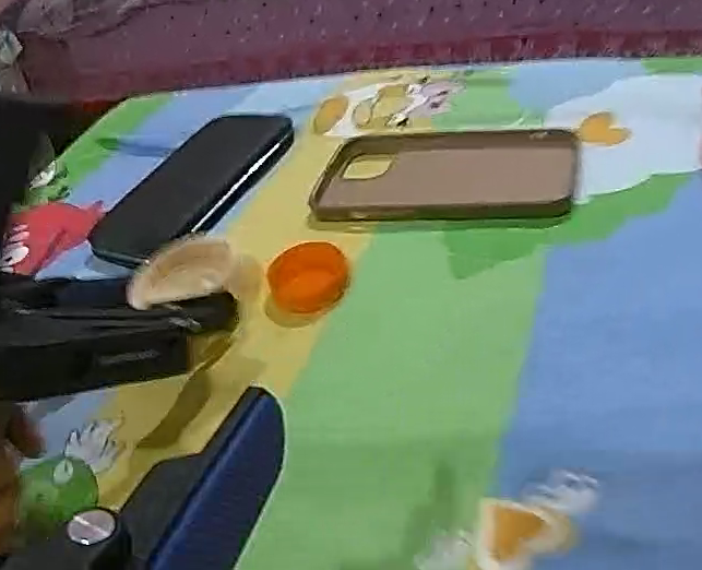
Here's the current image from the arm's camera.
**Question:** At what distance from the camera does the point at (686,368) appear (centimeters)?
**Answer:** The picture puts the point at (686,368) at a depth of 23.2 centimeters.

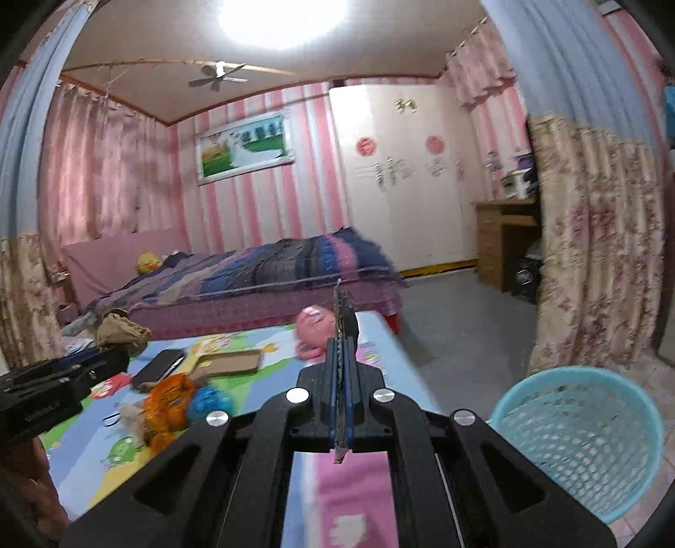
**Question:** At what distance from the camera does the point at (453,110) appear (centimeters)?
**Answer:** The picture puts the point at (453,110) at a depth of 234.2 centimeters.

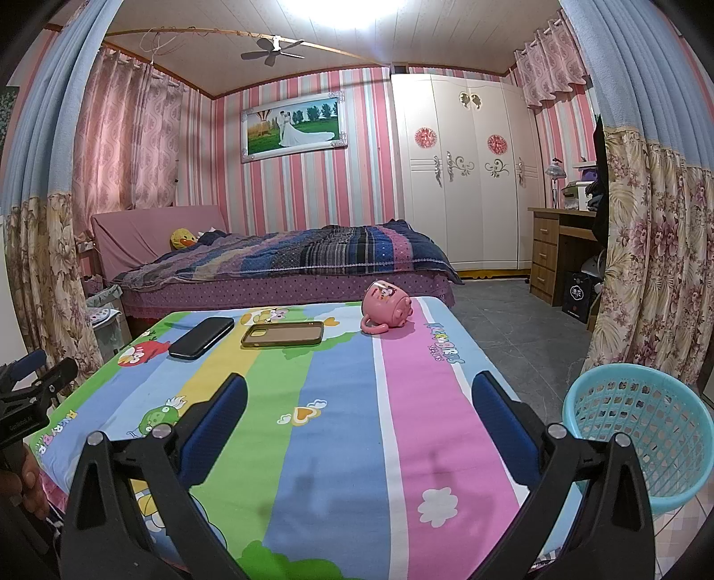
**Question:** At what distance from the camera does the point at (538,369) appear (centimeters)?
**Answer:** The picture puts the point at (538,369) at a depth of 106.4 centimeters.

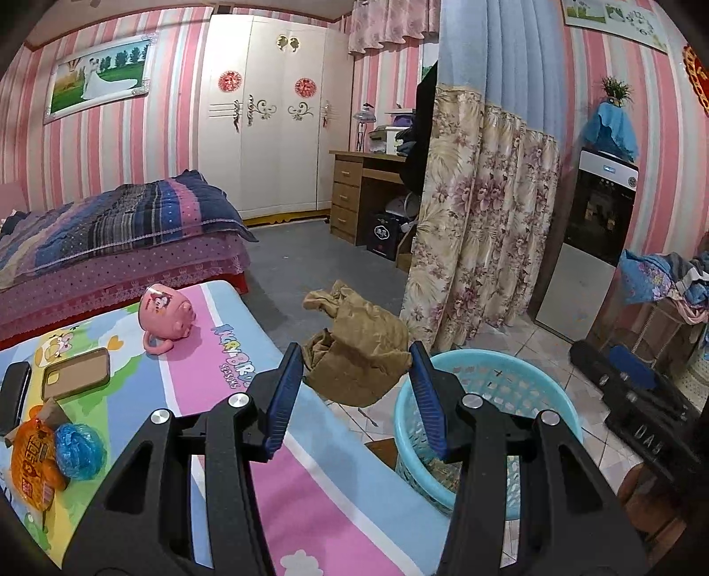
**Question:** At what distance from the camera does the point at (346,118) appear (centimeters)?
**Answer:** The picture puts the point at (346,118) at a depth of 258.0 centimeters.

